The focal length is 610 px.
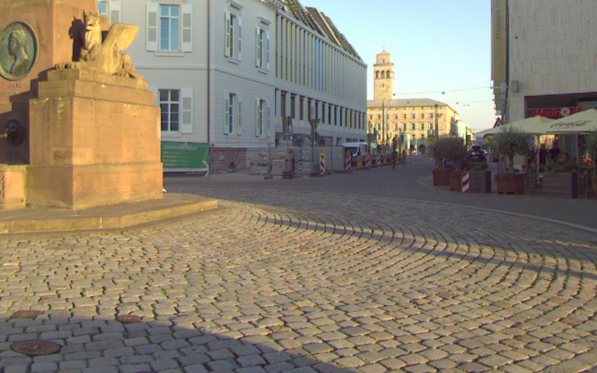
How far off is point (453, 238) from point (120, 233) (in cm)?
510

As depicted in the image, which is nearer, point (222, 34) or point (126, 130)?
point (126, 130)

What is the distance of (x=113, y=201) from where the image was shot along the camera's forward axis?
10.4m

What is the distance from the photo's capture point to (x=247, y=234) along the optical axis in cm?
928

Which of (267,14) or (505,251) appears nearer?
(505,251)

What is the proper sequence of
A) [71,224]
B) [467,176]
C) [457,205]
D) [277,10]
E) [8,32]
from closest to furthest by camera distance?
[71,224] → [8,32] → [457,205] → [467,176] → [277,10]

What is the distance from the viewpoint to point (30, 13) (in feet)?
34.5

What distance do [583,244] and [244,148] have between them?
35.3m

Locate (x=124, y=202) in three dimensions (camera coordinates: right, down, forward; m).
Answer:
(-3.00, 0.27, 10.27)

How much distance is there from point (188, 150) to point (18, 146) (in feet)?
67.3

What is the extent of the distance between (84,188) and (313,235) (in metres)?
4.05

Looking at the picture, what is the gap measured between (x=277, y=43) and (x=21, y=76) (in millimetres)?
42022

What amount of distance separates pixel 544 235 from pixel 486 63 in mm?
29961

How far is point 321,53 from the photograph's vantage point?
6526 centimetres

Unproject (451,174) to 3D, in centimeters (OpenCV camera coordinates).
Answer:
(632, -52, 2618)

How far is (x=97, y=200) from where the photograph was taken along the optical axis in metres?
10.3

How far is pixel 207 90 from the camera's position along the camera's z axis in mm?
38307

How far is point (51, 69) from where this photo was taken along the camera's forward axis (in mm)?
10146

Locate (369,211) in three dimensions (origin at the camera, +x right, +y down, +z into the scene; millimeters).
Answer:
(1441, 485, 12855)

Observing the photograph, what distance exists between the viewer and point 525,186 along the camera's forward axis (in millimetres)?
23270

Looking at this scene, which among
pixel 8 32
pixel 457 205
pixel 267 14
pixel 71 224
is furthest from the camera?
pixel 267 14

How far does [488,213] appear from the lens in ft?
43.7

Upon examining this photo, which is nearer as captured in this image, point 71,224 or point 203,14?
point 71,224
